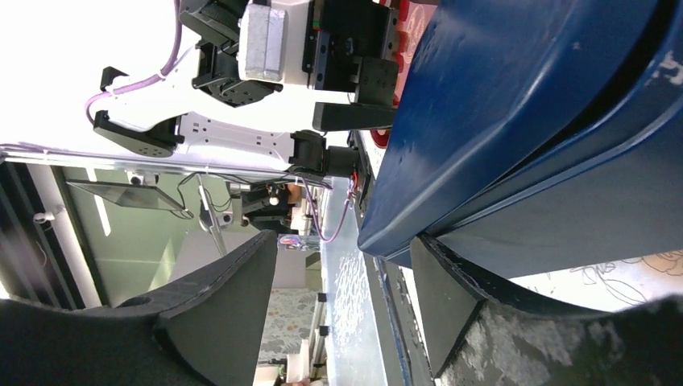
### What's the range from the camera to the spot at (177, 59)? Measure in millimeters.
390 millimeters

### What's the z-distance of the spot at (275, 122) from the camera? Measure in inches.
38.1 inches

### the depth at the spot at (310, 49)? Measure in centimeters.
25.4 centimeters

